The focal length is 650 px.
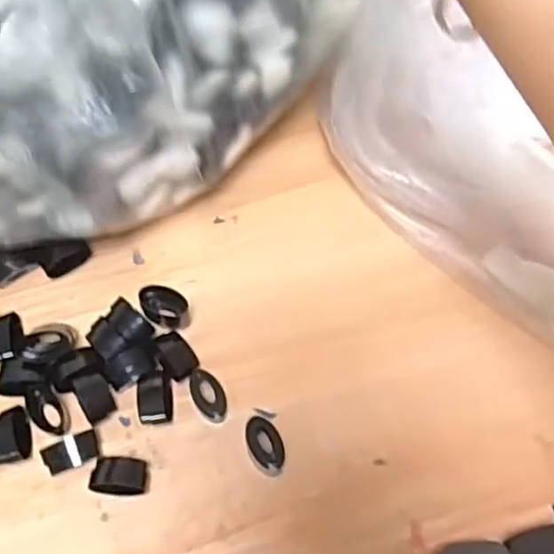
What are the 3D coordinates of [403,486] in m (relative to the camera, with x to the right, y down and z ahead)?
(0.075, 0.125, 0.392)

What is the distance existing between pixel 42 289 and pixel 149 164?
0.390 ft

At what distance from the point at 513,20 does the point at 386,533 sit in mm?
277

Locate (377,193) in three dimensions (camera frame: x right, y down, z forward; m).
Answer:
(0.070, -0.059, 0.461)

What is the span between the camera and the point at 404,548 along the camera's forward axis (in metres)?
0.38

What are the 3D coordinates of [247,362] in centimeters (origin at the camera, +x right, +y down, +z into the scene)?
(-2.0, 5.6, 42.7)

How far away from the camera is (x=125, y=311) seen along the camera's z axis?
43.0cm

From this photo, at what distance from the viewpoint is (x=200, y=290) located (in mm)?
447

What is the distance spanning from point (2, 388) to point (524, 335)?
33.9cm

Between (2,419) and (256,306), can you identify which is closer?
(2,419)

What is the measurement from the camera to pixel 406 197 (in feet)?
1.47

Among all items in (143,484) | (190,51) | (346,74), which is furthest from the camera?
(346,74)

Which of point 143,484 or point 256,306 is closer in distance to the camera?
point 143,484

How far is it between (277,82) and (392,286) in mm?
160

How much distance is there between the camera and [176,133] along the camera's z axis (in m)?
0.41

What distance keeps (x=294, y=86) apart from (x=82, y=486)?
12.11 inches

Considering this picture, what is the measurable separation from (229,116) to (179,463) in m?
0.22

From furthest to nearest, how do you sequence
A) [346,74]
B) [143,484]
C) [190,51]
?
[346,74] > [190,51] > [143,484]

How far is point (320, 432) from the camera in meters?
0.41

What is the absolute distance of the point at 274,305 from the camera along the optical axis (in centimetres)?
44.6

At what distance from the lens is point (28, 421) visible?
15.60 inches

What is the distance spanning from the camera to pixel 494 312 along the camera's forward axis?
439mm

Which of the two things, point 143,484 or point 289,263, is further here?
point 289,263
